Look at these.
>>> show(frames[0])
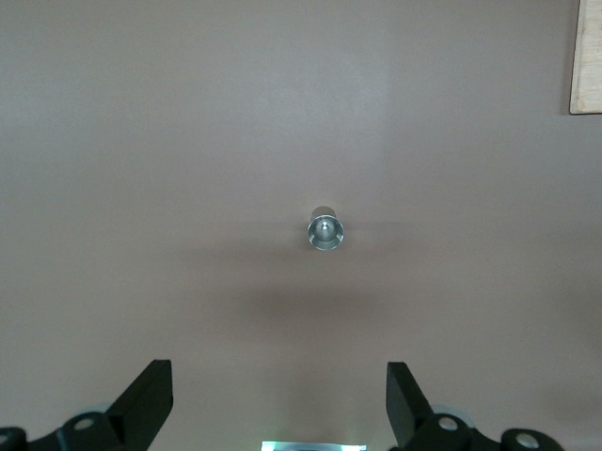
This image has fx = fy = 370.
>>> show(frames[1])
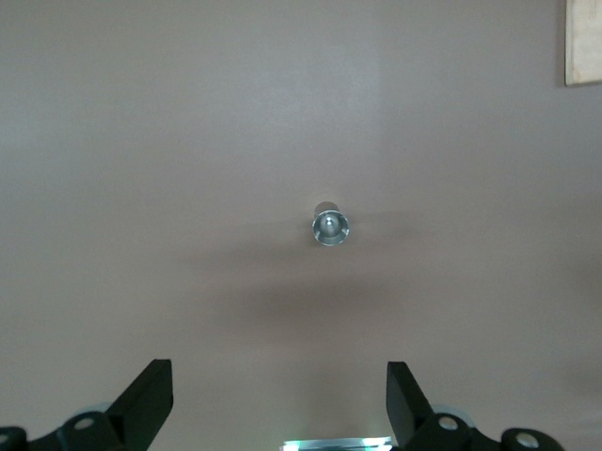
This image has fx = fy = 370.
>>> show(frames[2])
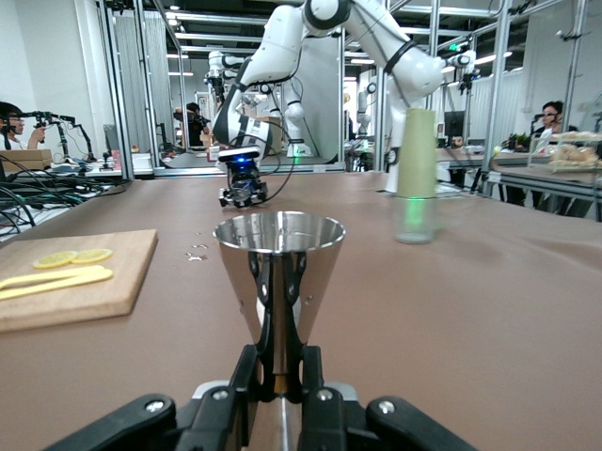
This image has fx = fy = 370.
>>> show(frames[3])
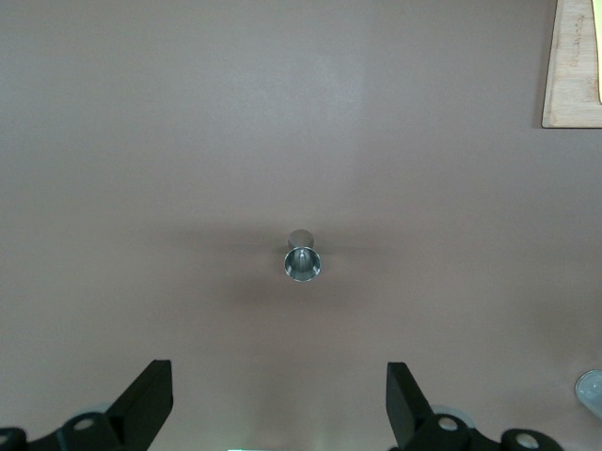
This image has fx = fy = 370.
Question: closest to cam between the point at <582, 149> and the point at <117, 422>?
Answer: the point at <117, 422>

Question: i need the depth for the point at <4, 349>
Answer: 61.0 cm

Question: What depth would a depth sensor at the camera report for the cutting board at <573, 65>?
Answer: 52.5 cm

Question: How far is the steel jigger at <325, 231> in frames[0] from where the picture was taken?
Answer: 54.3 cm

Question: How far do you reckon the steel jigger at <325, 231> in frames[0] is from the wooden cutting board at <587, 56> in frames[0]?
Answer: 46.1 cm

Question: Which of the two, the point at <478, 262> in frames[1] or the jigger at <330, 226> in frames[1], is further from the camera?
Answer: the point at <478, 262> in frames[1]

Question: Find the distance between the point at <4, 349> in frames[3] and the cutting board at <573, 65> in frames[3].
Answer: 100.3 cm

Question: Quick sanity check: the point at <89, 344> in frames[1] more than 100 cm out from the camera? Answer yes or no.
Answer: no

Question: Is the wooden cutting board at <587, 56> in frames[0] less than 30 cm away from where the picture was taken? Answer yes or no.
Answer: no

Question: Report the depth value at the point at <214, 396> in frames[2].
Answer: 11.6 cm

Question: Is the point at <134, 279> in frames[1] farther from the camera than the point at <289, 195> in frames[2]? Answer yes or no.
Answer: no

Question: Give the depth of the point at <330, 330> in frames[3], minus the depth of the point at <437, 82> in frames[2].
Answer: -35.2 cm

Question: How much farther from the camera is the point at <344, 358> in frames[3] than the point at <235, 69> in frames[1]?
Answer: 9.3 cm

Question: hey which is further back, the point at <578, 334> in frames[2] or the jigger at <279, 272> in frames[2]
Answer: the point at <578, 334> in frames[2]

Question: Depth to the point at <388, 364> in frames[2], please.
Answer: 31.8 cm

